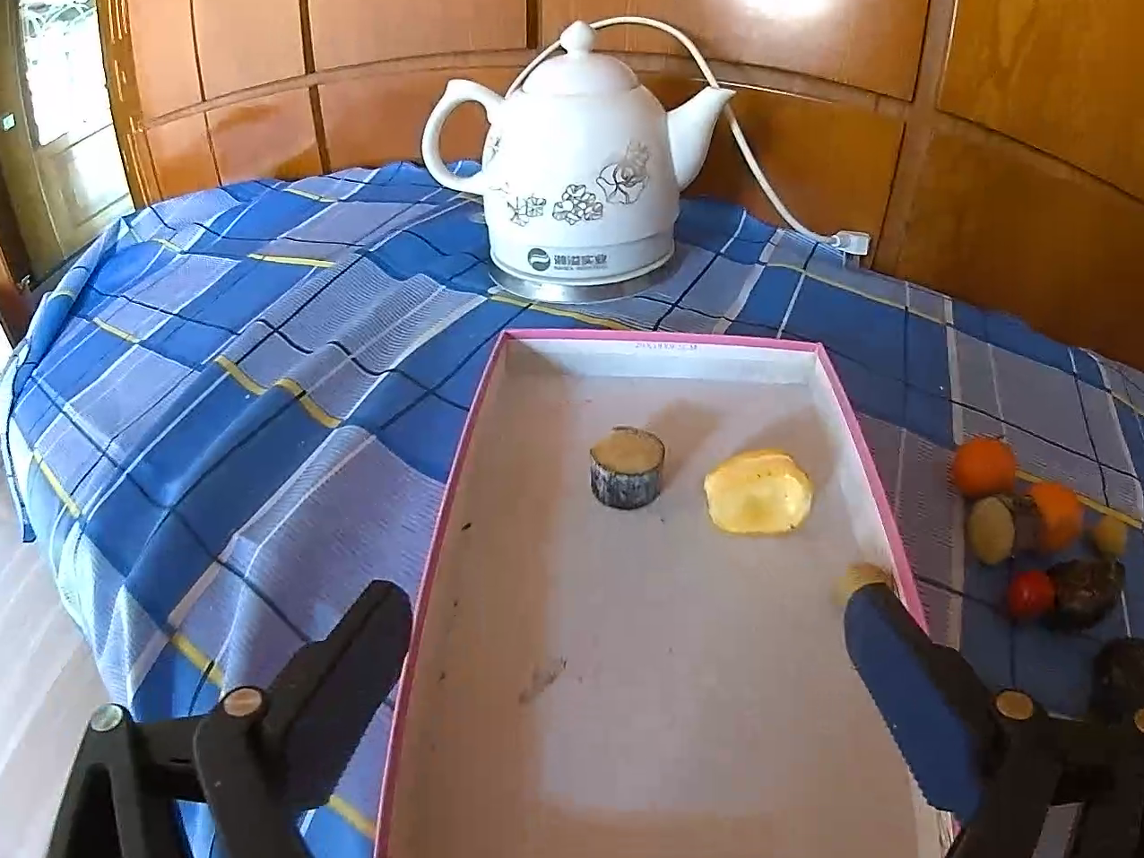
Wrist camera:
If you numbered the orange at (982, 467) and the yellow fruit at (758, 491) from left to right, which would get number 1: the yellow fruit at (758, 491) or the orange at (982, 467)? -> the yellow fruit
To keep a tool well away from the yellow fruit at (758, 491), on which side of the orange at (982, 467) should it wait, left or right in the image? -> right
